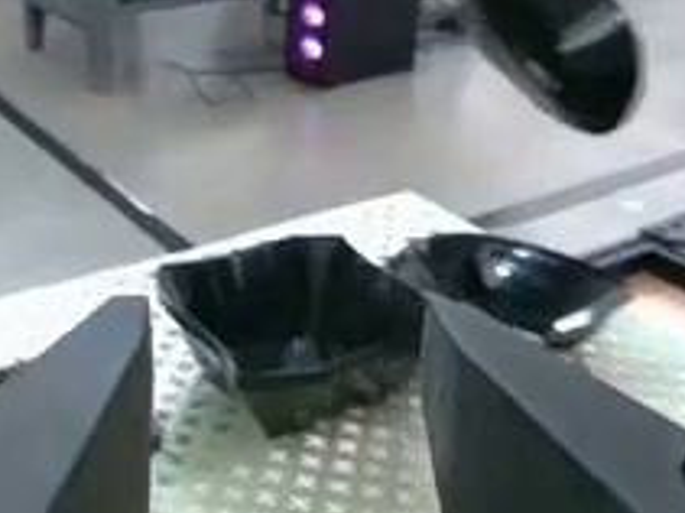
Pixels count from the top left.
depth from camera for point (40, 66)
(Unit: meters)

3.85

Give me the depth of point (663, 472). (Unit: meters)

0.07

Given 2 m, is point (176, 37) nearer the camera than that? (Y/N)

N

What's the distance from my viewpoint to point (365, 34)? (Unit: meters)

3.79

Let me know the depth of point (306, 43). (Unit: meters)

3.74

